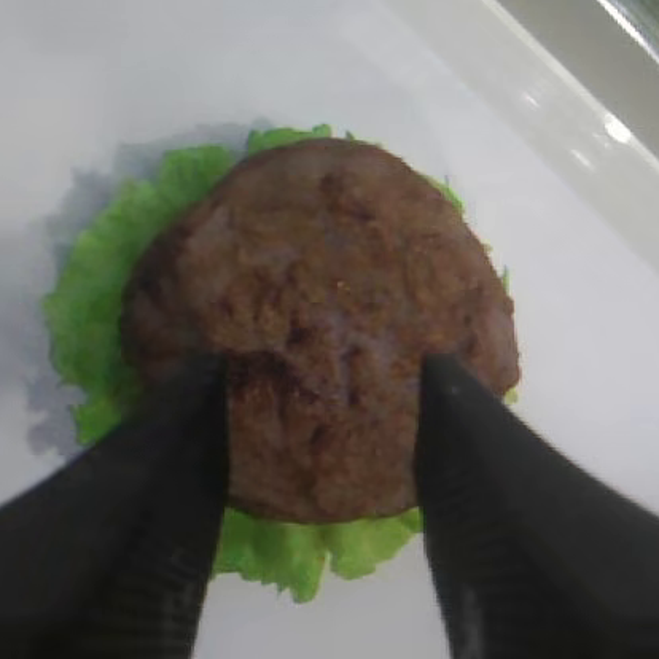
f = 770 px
What forward distance along the approach axis separates the fingertips from the brown patty at (x=327, y=269) in m? Tell me briefly. About 0.059 metres along the axis.
